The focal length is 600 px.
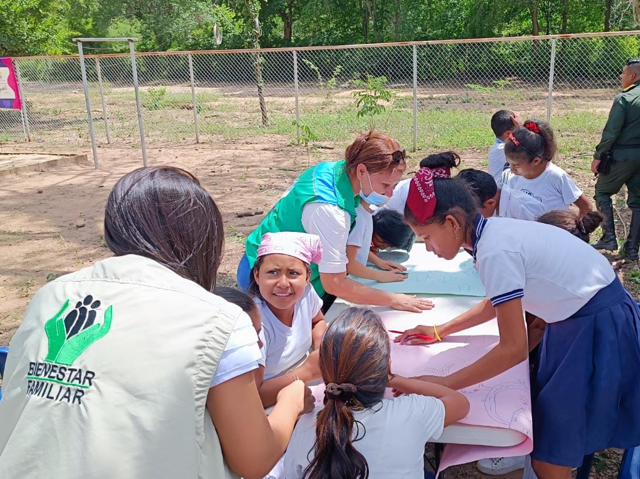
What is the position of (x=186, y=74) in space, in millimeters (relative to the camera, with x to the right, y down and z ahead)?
(-5142, -6377, 23037)

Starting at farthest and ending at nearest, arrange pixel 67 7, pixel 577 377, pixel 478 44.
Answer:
pixel 67 7, pixel 478 44, pixel 577 377

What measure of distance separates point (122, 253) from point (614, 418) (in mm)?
1530

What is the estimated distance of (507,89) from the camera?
48.6ft

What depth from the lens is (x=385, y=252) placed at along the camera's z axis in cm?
321

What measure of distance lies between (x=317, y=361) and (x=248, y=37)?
24.1 m

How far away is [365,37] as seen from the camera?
77.6 ft

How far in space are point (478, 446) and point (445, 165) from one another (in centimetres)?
166

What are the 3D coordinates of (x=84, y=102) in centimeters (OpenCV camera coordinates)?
(-704, -411, 1794)

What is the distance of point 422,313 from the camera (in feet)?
7.56

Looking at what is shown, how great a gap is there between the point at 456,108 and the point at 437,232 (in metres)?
12.4

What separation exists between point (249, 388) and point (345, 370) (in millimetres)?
473

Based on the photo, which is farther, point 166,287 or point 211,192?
point 211,192

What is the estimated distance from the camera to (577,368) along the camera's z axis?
5.87ft

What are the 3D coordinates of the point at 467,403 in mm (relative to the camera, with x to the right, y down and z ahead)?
(398, 445, 1603)

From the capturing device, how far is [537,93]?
579 inches

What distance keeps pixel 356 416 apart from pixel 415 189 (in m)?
0.68

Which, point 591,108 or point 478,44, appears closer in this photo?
point 591,108

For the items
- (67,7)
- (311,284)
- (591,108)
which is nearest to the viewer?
(311,284)

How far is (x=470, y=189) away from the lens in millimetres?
1915

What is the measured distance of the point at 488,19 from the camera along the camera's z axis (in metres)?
19.8

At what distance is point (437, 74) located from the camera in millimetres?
15936

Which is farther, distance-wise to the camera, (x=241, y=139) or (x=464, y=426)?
(x=241, y=139)
